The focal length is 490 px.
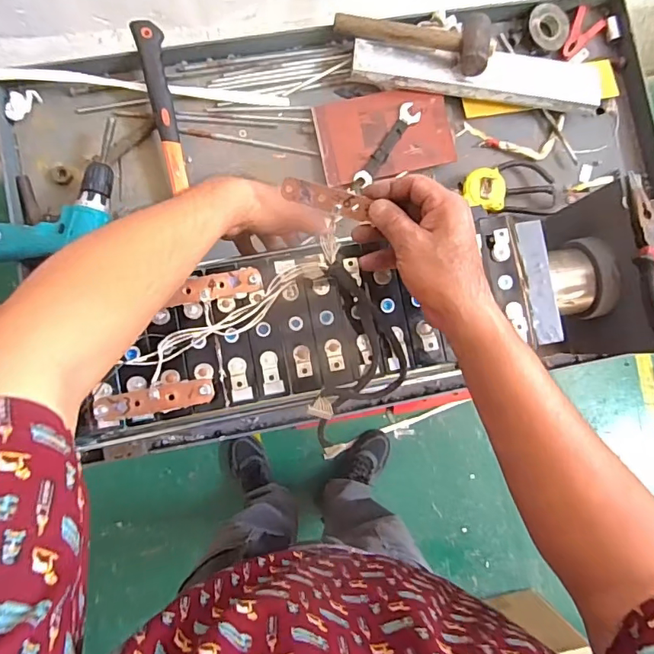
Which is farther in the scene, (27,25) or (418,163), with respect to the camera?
(27,25)

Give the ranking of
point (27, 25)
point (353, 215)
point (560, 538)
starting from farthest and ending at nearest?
1. point (27, 25)
2. point (353, 215)
3. point (560, 538)

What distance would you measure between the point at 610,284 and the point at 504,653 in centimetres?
44.0

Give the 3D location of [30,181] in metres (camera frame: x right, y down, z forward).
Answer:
(-0.459, -0.226, 0.750)

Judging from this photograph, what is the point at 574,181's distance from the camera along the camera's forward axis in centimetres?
82.4

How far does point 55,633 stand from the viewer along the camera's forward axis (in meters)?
0.186

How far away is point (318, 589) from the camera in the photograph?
0.334 m

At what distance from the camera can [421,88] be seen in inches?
30.29

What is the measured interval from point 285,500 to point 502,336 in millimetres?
987

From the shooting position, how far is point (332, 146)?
0.778 meters

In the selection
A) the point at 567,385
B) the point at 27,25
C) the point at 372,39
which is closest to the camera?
the point at 372,39

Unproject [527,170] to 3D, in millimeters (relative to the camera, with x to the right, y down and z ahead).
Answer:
(337, -263, 813)

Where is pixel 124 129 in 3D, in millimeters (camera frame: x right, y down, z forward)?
(-317, -308, 759)

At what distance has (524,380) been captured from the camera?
0.349 metres

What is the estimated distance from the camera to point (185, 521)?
1.395 metres

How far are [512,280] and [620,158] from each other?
530 mm

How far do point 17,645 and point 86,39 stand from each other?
1.499 meters

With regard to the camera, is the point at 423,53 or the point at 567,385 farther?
the point at 567,385

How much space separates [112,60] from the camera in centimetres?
76.2

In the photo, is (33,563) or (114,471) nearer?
(33,563)

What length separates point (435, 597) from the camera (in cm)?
37.1

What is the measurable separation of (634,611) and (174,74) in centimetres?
86.2

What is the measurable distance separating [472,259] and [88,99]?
715 mm
